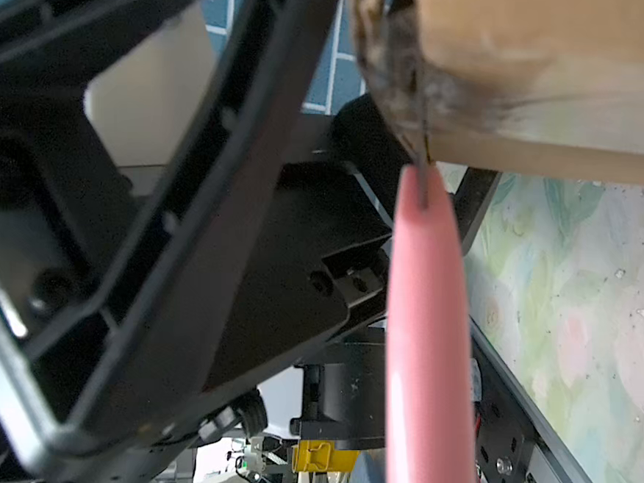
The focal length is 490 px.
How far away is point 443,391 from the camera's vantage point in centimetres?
6.5

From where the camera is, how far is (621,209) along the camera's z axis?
10.32 inches

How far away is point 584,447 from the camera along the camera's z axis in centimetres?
28.0

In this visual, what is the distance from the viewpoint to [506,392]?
0.37 m

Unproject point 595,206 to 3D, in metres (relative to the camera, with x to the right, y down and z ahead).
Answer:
(0.172, -0.020, 0.286)

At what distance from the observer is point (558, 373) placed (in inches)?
12.34

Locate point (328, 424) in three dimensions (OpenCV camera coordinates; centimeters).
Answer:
(0.8, 12.1, 35.5)

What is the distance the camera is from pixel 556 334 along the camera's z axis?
0.32 meters

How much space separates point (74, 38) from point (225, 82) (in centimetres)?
2.6

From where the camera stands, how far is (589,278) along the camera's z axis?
28.7cm

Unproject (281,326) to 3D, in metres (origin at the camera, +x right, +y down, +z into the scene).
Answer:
(-0.008, 0.018, 0.116)

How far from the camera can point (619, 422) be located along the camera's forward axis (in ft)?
0.83

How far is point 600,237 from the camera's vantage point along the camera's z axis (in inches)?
10.93
